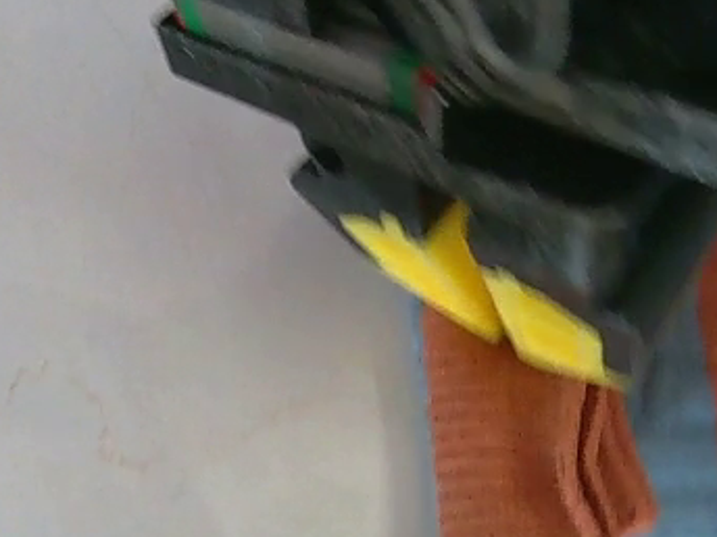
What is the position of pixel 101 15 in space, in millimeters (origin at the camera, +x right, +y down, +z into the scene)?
(-66, -65, 214)

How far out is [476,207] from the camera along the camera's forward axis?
10.3cm

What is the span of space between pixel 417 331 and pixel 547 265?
0.287 ft

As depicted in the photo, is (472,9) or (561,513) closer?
(472,9)

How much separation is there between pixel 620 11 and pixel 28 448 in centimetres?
15.3

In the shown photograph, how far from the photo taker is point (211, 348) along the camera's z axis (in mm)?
189

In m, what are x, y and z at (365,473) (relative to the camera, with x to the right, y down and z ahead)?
(0.002, 0.046, 0.182)

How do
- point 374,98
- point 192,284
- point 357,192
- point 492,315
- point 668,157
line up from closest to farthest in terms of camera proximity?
1. point 668,157
2. point 374,98
3. point 357,192
4. point 492,315
5. point 192,284

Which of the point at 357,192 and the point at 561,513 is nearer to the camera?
the point at 357,192

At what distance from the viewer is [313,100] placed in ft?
0.35

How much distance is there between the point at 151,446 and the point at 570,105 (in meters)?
0.13

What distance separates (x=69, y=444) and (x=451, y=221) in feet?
0.34

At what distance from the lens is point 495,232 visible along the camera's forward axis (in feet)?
0.34

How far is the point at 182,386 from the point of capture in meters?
0.19

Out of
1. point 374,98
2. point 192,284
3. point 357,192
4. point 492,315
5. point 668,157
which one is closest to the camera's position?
point 668,157

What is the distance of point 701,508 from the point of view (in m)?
0.17

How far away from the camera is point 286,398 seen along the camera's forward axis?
186 mm

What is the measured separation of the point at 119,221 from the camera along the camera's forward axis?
197mm

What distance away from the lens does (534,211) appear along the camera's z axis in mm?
96

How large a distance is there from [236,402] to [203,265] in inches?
1.33

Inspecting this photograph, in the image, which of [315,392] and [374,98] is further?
[315,392]

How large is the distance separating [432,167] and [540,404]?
8.7cm

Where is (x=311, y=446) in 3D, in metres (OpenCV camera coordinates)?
(-0.011, 0.040, 0.183)
